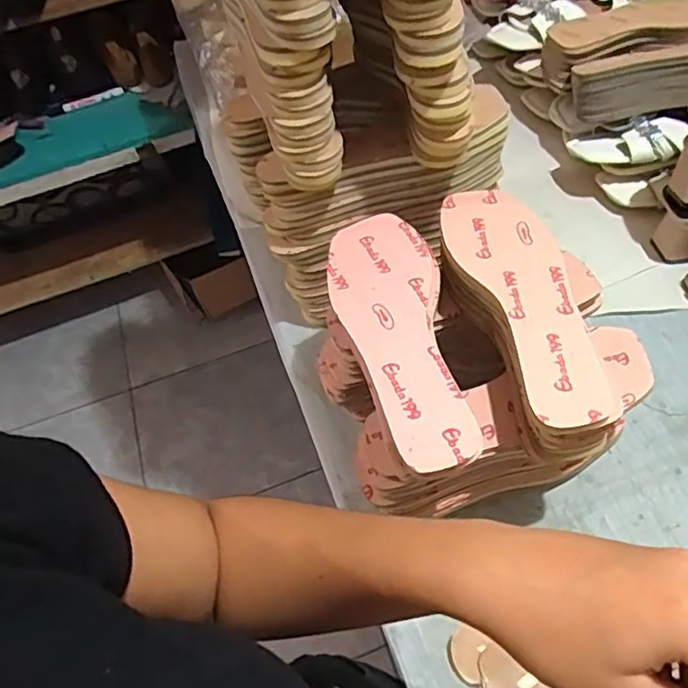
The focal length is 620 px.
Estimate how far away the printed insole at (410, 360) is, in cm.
46.6
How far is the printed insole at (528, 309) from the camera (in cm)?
48.3
